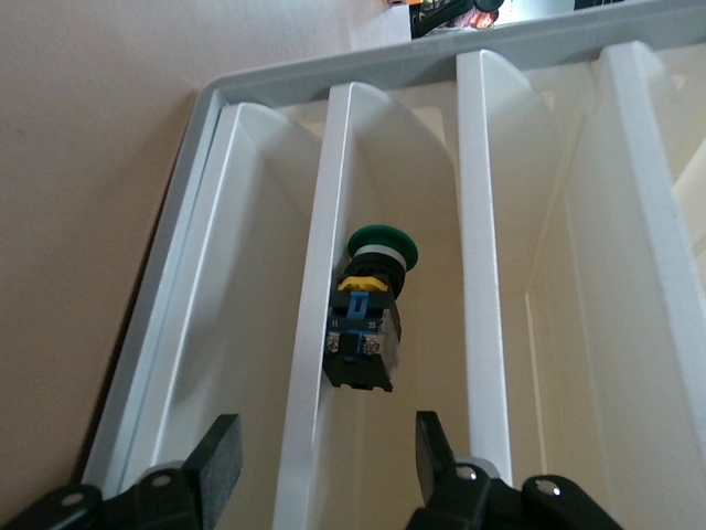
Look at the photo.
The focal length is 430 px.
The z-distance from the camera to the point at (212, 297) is 20.7 cm.
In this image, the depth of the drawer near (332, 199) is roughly 20.1 cm.
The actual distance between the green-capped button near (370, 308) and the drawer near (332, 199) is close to 5.4 cm.
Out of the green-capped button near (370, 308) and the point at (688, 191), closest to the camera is the green-capped button near (370, 308).
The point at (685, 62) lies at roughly 20.6 cm from the camera.
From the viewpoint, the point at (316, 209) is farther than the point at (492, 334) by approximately 5.4 cm.
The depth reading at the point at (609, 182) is 19.6 cm.
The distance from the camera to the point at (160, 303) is 18.7 cm.
